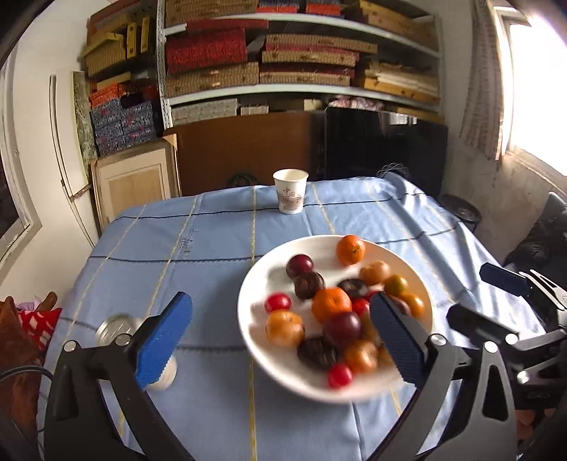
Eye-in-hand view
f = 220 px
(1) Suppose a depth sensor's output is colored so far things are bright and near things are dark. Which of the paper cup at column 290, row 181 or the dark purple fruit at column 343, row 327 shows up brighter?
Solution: The paper cup.
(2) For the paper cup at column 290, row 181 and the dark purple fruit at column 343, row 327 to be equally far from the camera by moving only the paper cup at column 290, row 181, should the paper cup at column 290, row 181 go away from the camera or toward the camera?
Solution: Toward the camera.
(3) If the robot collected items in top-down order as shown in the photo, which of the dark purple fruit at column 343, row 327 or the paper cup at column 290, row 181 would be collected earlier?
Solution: The paper cup.
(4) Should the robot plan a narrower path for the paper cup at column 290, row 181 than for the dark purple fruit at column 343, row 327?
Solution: No.
